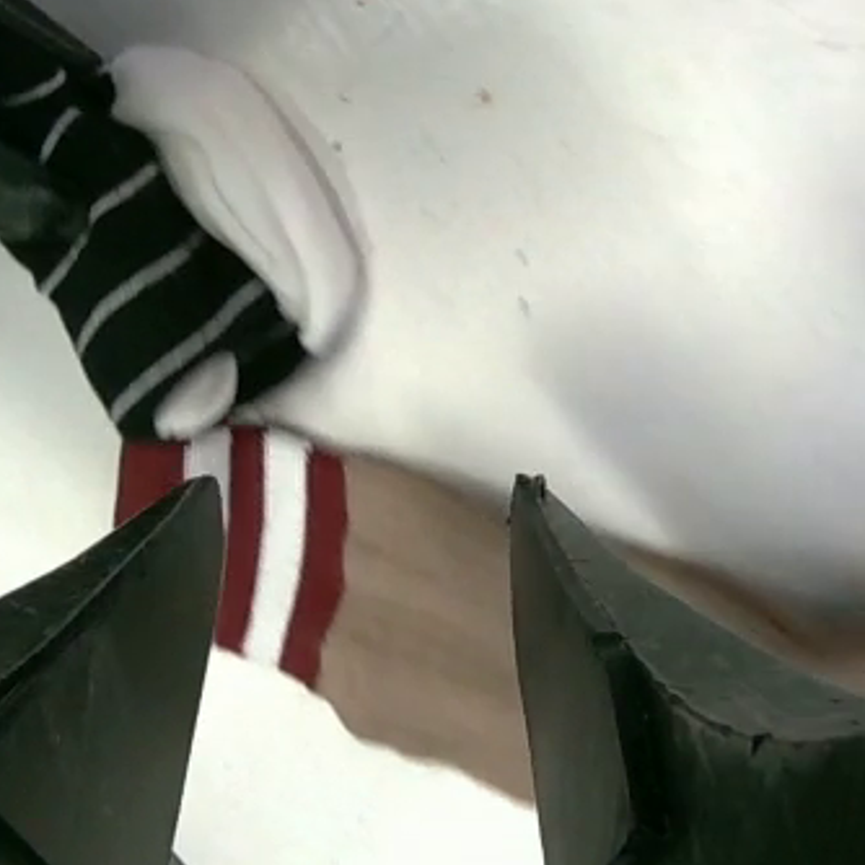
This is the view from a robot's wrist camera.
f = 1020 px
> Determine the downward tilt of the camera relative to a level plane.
~54 deg.
